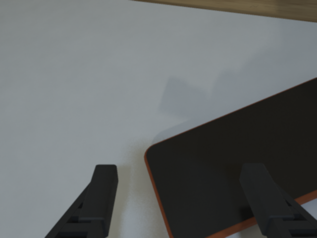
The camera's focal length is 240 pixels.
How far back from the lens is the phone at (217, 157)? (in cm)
The picture puts the phone at (217, 157) at a depth of 14.5 cm.
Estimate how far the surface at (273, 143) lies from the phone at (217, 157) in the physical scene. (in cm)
The real-world distance between the phone at (217, 157) and the surface at (273, 143) is approximately 3.4 cm.
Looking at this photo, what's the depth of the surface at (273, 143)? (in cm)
The distance between the lens and the surface at (273, 143) is 14.2 cm.
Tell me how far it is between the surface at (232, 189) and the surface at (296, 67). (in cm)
A straight line from the surface at (232, 189) to the surface at (296, 67) would be 12.0 cm long.
